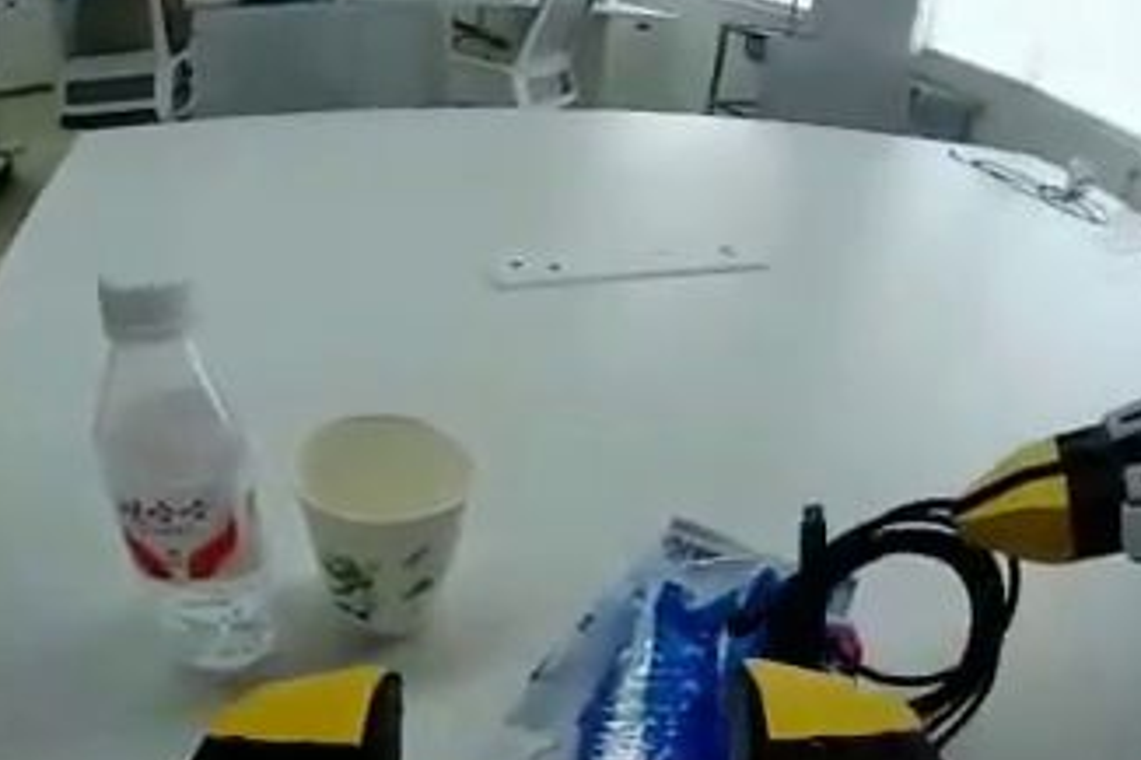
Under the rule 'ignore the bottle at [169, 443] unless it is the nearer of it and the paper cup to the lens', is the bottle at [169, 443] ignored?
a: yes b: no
b
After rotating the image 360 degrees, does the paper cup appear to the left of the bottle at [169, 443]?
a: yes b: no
b
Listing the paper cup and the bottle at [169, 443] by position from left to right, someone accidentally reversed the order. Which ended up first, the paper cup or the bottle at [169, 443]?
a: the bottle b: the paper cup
b
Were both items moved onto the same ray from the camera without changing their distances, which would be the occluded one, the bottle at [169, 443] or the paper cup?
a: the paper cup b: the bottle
a
